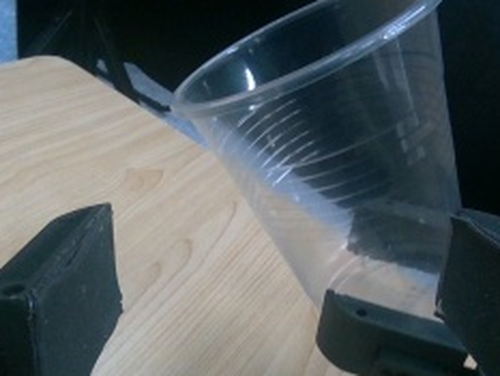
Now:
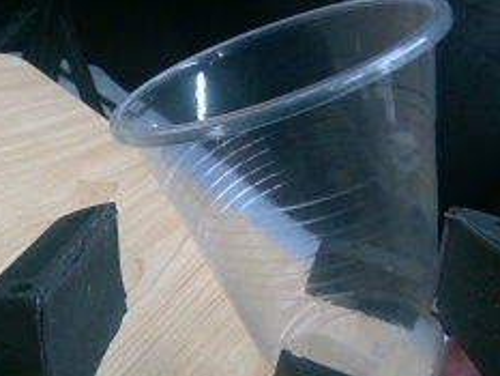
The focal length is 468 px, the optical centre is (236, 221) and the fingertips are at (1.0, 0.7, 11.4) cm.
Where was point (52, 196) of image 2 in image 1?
[104, 185]
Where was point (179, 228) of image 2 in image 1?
[224, 209]
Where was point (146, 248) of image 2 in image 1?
[194, 229]
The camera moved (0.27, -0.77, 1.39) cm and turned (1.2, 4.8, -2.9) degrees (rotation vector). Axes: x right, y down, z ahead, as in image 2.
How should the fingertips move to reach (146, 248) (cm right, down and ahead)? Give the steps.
Match in image 1: (194, 229)
Lens distortion: small
Without the rotation = (194, 229) rotated by (-1.2, -4.8, 2.9) degrees = (153, 236)
Shift in y = 236 - 248 = -12 px
Pixels from centre = 236 - 221 = 15 px
Depth = (focal length * move down - pixels from centre * move ahead) / shift = (468 * (-0.77) - 15 * 1.39) / (-12) = (-360.36 - 20.85) / (-12) = -381.21 / (-12) = 31.8 cm
Right of the camera = (x - centre x) * depth / focal length = (146 - 236) * 31.8 / 468 = -6.1 cm
Down from the camera = (y - centre y) * depth / focal length = (248 - 221) * 31.8 / 468 = 1.8 cm
From the fingertips = (right, down, depth) - fingertips = (-6.1, 1.8, 31.8) - (1.0, 0.7, 11.4) = (-7.1, 1.1, 20.4) cm
Would the fingertips close on that exact spot? no
